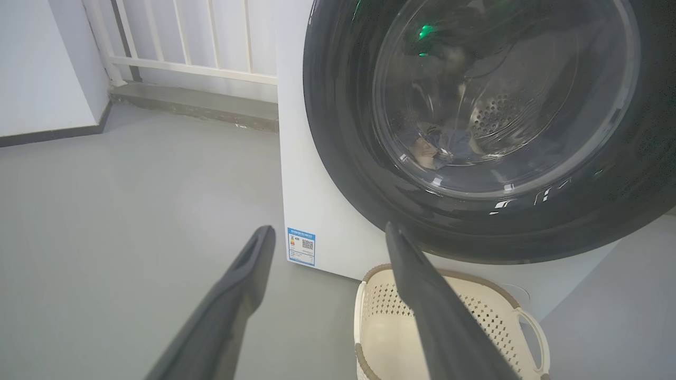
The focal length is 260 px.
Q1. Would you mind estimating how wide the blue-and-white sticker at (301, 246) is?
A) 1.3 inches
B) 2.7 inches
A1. B)

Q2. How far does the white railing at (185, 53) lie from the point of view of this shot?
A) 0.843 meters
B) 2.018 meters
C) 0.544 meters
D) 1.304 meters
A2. D)

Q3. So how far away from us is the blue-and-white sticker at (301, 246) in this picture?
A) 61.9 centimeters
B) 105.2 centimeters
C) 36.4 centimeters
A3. A)

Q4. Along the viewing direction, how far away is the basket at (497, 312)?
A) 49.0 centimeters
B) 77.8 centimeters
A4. A)

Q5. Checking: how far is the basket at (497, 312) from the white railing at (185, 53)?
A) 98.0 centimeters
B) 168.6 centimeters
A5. B)

